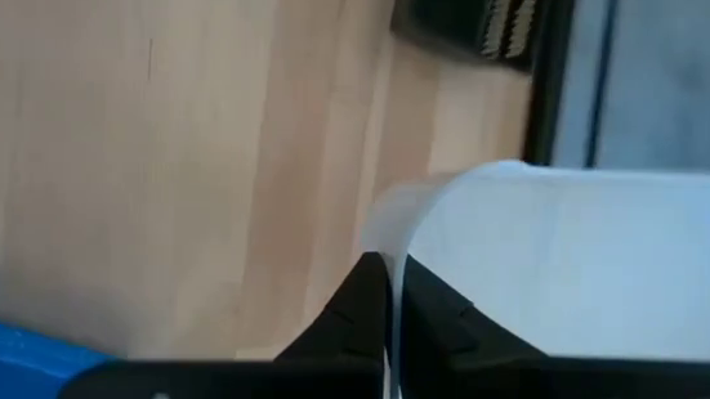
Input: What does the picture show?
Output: A black gripper holds the edge of a white object above a light wooden surface, with a blue object at the lower left and black and grey items at the top right.
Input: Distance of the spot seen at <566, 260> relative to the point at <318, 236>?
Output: ~18.8cm
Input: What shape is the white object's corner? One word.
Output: Rounded
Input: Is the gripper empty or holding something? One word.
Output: Holding
